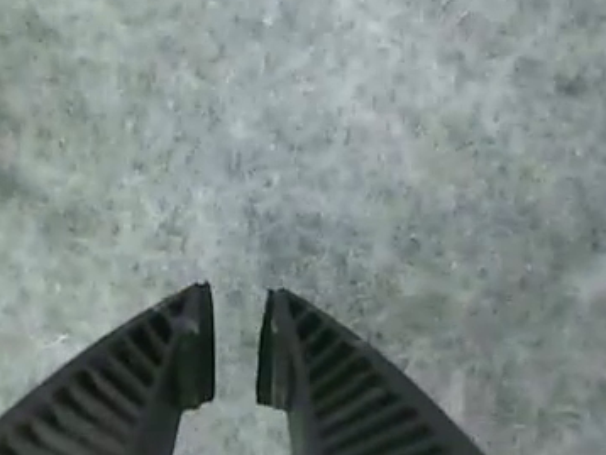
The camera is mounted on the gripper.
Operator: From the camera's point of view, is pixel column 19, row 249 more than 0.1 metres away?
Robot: yes
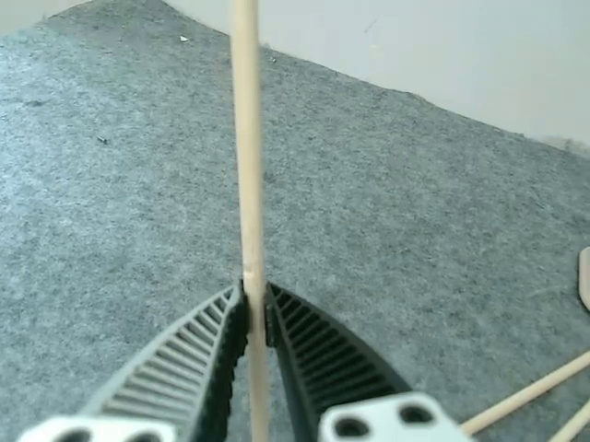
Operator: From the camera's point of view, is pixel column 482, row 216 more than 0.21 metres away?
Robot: yes
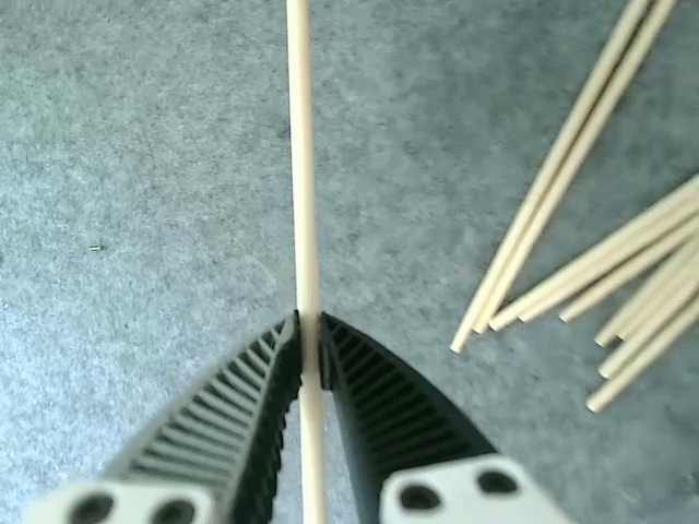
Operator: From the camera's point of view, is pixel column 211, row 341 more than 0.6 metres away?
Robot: no
